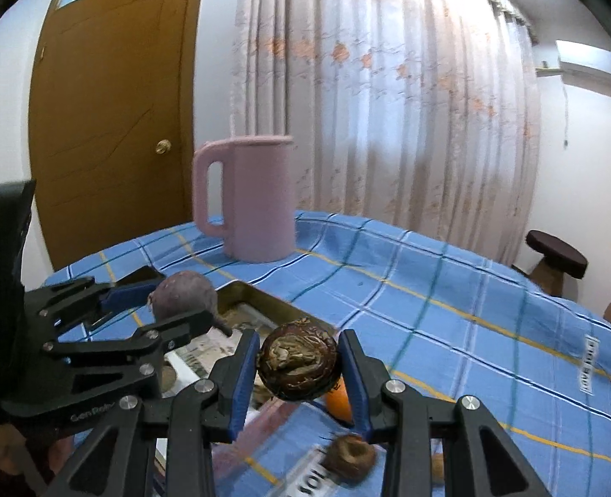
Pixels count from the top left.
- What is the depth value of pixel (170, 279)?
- 0.159 m.
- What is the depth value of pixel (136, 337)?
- 0.110 m.
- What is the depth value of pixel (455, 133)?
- 1.184 m.
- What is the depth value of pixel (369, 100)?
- 1.022 m.
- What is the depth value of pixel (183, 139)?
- 0.934 m.
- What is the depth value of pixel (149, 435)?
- 0.052 m.
